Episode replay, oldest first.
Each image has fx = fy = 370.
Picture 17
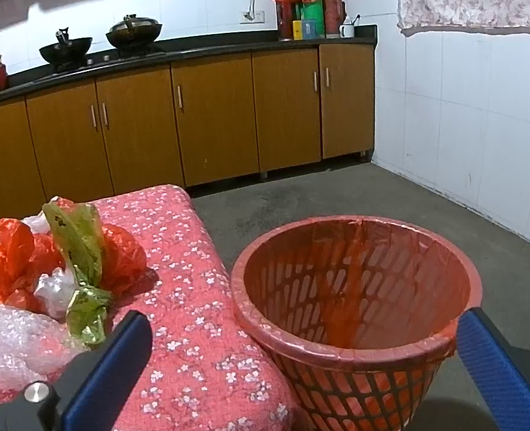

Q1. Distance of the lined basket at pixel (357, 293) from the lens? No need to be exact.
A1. Around 0.5 m.

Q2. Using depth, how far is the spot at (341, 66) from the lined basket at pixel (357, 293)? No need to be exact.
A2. Around 1.7 m.

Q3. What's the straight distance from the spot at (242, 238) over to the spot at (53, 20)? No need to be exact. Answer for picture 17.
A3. Around 1.8 m.

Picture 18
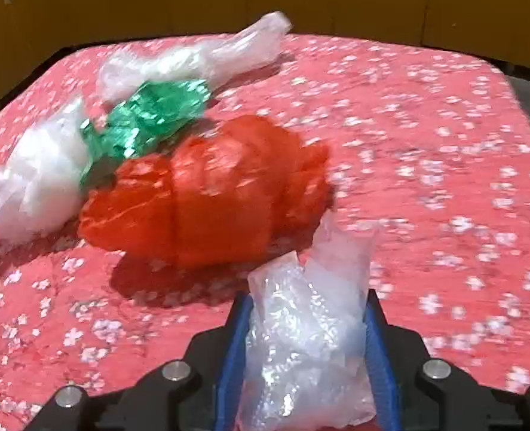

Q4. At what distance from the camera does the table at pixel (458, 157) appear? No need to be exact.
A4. Around 0.2 m.

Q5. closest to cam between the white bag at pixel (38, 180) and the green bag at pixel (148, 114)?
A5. The white bag.

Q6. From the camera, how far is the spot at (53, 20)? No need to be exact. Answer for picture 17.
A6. Around 1.8 m.

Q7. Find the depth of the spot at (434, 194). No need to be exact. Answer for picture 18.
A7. Around 0.2 m.

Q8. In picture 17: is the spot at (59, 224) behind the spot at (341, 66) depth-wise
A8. No.

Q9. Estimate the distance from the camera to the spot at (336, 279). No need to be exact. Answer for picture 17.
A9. Around 0.5 m.

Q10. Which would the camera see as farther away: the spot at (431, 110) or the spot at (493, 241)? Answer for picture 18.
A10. The spot at (431, 110).

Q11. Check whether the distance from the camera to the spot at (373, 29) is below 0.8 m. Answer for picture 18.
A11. No.

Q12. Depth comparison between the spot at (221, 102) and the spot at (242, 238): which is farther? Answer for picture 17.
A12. The spot at (221, 102).

